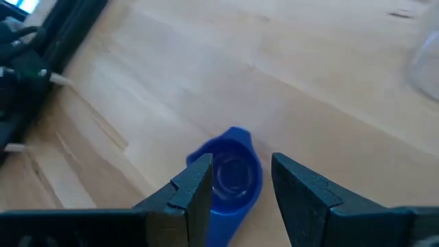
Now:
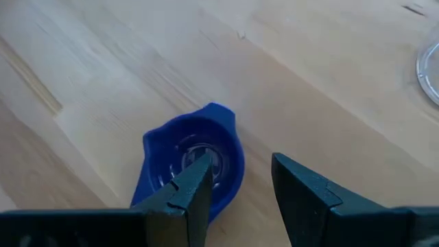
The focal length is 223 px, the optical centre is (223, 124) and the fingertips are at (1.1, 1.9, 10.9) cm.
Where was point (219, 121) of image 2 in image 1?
[239, 140]
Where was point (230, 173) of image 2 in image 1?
[253, 181]
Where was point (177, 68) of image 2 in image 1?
[205, 101]
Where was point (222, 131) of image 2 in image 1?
[243, 148]
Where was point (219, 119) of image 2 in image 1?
[239, 138]
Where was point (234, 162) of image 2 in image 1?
[255, 172]
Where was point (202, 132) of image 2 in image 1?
[228, 150]
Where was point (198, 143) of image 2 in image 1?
[227, 159]
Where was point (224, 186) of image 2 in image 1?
[250, 194]
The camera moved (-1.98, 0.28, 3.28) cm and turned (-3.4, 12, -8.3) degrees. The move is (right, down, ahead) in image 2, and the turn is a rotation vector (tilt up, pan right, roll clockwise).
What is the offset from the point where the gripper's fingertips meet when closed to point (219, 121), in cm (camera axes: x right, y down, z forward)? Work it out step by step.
In image 1: (239, 140)
Lens distortion: small
Without the rotation = (239, 140) rotated by (3.4, -12, 8.3) degrees = (191, 126)
Disparity in x = 191 - 219 = -28 px
Pixels from centre = 191 - 223 = -32 px
Depth = (focal length · move right - pixels from centre · move ahead) / disparity = (223 · (-1.98) - (-32) · 3.28) / (-28) = (-441.54 - (-104.96)) / (-28) = -336.58 / (-28) = 12.0 cm
Right of the camera = (x - centre x) · depth / focal length = (219 - 223) · 12.0 / 223 = -0.2 cm
Down from the camera = (y - centre y) · depth / focal length = (121 - 124) · 12.0 / 223 = -0.2 cm
Offset = (right, down, depth) - fingertips = (-0.2, -0.2, 12.0) - (1.1, 1.9, 10.9) = (-1.3, -2.1, 1.1) cm
Would closing now pinch that exact spot? no
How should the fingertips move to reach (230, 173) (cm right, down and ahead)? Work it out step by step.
In image 1: (253, 181)
Lens distortion: small
Without the rotation = (253, 181) rotated by (3.4, -12, 8.3) degrees = (199, 167)
Disparity in x = 199 - 230 = -31 px
Pixels from centre = 199 - 223 = -24 px
Depth = (focal length · move right - pixels from centre · move ahead) / disparity = (223 · (-1.98) - (-24) · 3.28) / (-31) = (-441.54 - (-78.72)) / (-31) = -362.82 / (-31) = 11.7 cm
Right of the camera = (x - centre x) · depth / focal length = (230 - 223) · 11.7 / 223 = 0.4 cm
Down from the camera = (y - centre y) · depth / focal length = (173 - 124) · 11.7 / 223 = 2.6 cm
Offset = (right, down, depth) - fingertips = (0.4, 2.6, 11.7) - (1.1, 1.9, 10.9) = (-0.7, 0.7, 0.8) cm
Would closing now pinch that exact spot? yes
